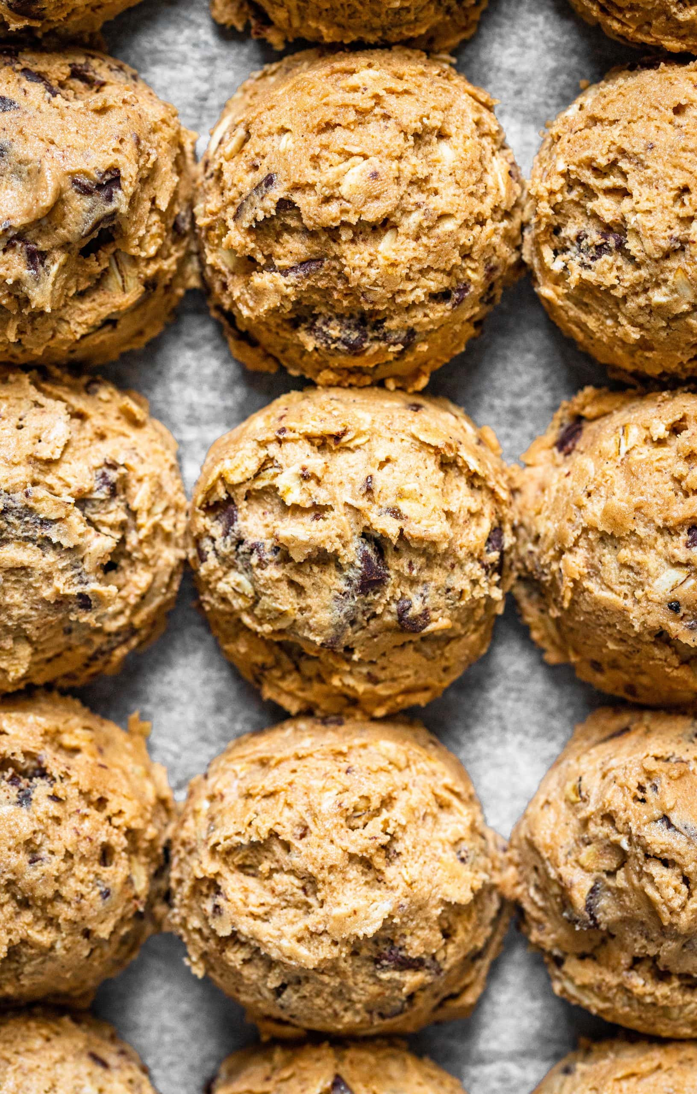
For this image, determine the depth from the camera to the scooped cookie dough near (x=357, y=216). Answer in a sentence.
I'd say 22.2 cm.
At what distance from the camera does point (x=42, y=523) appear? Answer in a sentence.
It's roughly 22.8 cm from the lens.
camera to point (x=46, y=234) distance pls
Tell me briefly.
Roughly 22.2 cm.
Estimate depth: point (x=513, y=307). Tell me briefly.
Estimated at 25.0 cm.
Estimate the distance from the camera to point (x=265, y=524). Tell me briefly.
Close to 22.9 cm.
